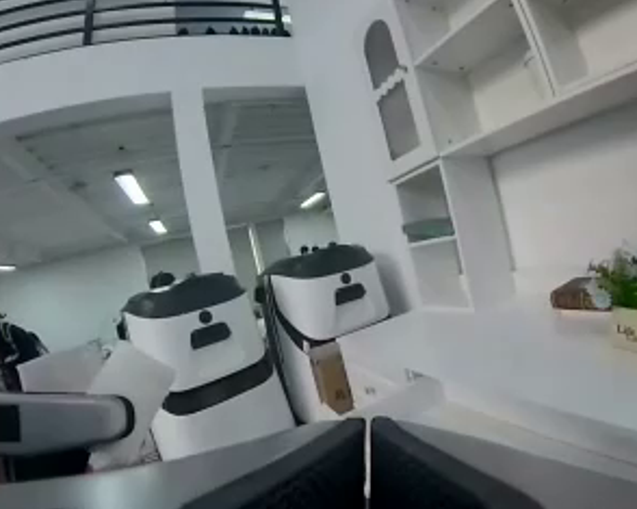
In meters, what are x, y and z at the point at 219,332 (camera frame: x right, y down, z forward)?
(-0.406, 0.314, 1.312)

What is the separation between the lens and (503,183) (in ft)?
3.294

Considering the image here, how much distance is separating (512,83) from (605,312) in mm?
763

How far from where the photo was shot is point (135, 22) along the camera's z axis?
7.202ft

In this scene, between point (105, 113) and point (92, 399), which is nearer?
point (92, 399)

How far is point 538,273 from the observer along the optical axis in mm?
923

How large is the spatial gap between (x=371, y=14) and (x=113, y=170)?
10.991 ft

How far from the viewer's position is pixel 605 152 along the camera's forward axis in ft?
2.161

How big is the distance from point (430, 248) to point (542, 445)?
34.24 inches

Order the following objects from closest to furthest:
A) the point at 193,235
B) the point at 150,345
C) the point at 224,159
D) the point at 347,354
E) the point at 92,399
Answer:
the point at 92,399, the point at 347,354, the point at 150,345, the point at 193,235, the point at 224,159

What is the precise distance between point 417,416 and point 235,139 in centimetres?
349.7

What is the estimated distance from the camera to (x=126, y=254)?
4.854 meters

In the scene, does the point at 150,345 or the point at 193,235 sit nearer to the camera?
the point at 150,345

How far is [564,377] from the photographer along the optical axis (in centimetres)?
42.6

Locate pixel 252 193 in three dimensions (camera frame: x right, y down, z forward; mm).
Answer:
(-940, -855, 4626)

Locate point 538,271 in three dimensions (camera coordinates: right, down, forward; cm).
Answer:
(71.6, 5.3, 92.3)

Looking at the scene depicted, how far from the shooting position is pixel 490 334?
28.30 inches

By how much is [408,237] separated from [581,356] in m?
0.773

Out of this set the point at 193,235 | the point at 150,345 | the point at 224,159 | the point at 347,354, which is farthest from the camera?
the point at 224,159

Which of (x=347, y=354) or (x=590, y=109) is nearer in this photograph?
(x=590, y=109)

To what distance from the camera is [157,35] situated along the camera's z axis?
7.479 ft

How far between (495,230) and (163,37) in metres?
2.578

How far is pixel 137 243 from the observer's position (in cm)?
494.6
